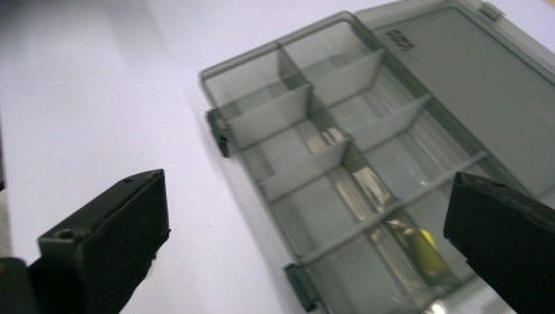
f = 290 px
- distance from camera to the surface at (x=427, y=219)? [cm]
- Around 19.2 centimetres.
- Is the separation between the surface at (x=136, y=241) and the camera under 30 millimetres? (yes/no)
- No.
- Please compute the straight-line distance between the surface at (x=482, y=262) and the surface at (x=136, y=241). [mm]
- Around 90 millimetres.
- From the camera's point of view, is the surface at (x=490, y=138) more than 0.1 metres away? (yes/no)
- Yes.
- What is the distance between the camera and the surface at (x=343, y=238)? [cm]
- Around 16.3 centimetres.
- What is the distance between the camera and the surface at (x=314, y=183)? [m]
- Around 0.207 metres.
